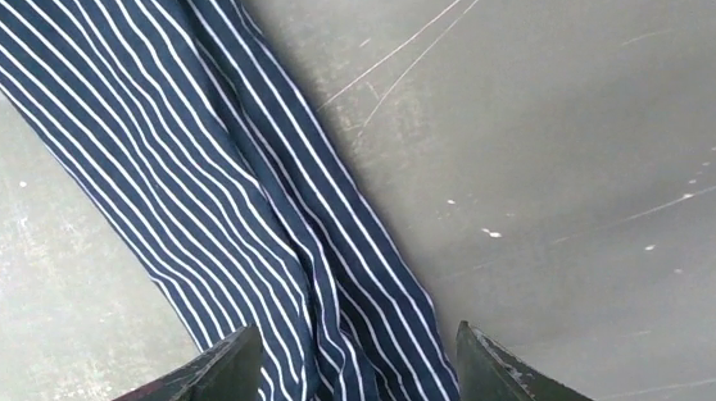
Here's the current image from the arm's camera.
Determine how far the end effector tips are from the striped fabric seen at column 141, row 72.
Roughly 12 centimetres
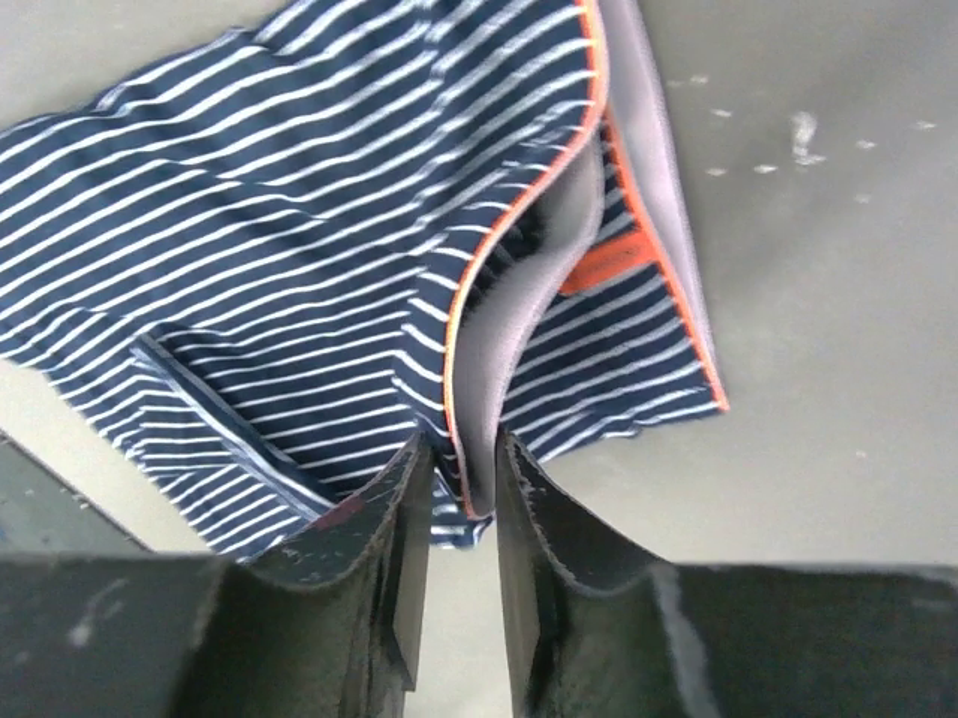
Determine how far the end effector tips are from the small orange-red tag.
Roughly 7 centimetres
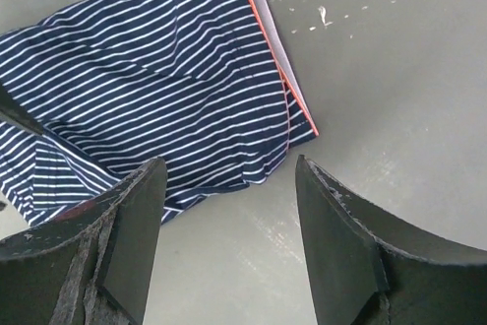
Determine how far the end effector tips are from the striped cloth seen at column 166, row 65.
Roughly 13 centimetres
